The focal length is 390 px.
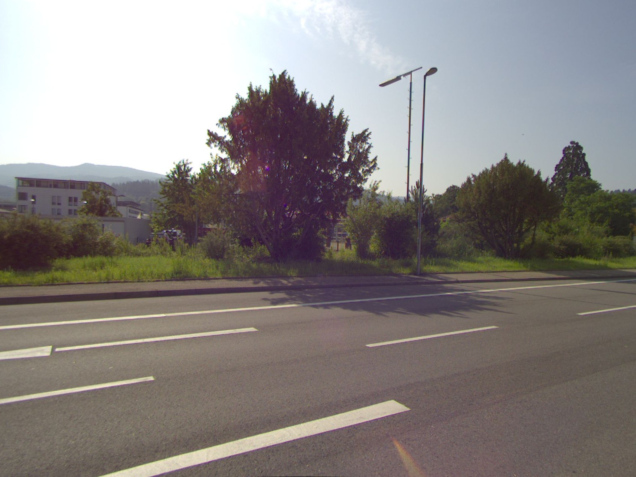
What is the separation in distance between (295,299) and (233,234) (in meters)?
12.4

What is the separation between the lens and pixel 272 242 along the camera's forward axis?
16535mm

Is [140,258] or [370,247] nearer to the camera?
[140,258]

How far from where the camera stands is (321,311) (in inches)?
322

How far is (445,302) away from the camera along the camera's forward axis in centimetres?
991

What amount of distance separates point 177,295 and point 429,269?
10930 millimetres

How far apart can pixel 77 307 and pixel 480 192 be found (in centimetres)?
2057

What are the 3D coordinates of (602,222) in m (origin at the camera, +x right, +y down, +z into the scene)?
(28.88, -1.52, 40.89)

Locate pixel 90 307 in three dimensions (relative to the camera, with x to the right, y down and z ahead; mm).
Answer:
(-4717, 1374, 7925)

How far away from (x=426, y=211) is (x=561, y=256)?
8530 millimetres

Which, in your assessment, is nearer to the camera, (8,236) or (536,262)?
(8,236)

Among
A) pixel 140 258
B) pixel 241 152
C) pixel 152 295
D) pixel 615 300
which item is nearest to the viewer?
pixel 152 295

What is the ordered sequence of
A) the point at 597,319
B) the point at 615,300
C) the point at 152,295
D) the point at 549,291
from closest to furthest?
the point at 597,319, the point at 152,295, the point at 615,300, the point at 549,291

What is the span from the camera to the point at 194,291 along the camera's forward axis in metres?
10.8

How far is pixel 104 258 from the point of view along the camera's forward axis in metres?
13.0

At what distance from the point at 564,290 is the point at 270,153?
10.7 metres

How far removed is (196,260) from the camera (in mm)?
14631

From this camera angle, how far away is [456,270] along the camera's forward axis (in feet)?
58.2

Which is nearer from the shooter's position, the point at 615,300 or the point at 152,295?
the point at 152,295

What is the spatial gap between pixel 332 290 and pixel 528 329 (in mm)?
5619

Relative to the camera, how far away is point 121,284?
10.4 metres

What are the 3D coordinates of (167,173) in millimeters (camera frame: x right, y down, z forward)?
(-12994, -5436, 33442)

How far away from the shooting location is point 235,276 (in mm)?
12687
